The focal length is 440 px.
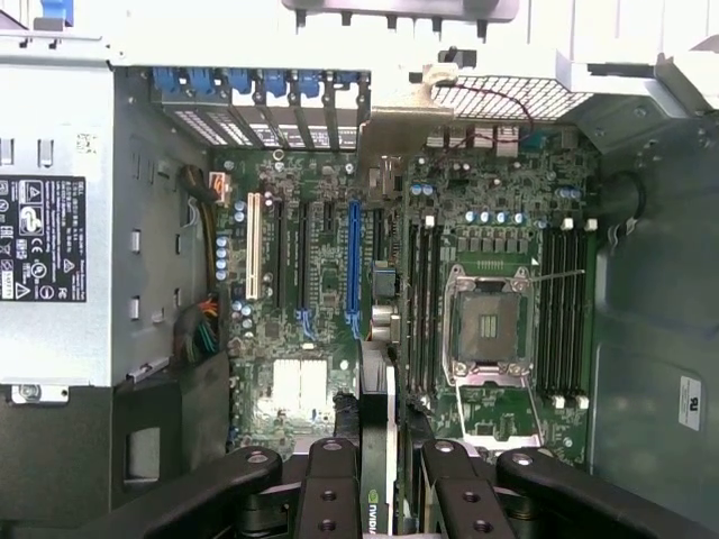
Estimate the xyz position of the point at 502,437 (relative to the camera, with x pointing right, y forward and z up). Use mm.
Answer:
(124, 379, -140)

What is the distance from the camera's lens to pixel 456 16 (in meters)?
0.384

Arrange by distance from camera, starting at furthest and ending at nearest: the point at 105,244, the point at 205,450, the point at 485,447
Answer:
the point at 485,447 > the point at 205,450 > the point at 105,244

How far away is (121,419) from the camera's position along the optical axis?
9.05 inches

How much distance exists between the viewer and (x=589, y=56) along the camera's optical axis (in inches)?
9.33

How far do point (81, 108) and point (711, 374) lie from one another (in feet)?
1.212

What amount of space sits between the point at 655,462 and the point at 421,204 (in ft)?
0.815

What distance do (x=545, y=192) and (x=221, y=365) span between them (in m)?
0.298

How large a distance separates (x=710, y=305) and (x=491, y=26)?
0.288 meters

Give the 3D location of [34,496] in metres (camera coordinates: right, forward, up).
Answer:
(-0.167, 0.225, -0.115)

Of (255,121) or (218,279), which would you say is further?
(218,279)

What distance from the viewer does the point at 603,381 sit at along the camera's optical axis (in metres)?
0.360

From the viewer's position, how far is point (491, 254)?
1.222ft

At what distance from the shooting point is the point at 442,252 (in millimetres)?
372

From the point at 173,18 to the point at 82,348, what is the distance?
0.303 meters

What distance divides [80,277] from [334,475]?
0.195m

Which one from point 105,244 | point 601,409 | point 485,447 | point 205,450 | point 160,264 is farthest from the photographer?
point 601,409

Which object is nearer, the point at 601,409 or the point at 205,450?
the point at 205,450

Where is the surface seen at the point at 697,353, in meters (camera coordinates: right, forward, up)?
(0.200, 0.258, -0.046)

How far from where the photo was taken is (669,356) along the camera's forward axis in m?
0.284

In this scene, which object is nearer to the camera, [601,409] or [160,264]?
[160,264]

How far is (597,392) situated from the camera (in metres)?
0.370

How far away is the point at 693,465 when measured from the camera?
25.9 centimetres
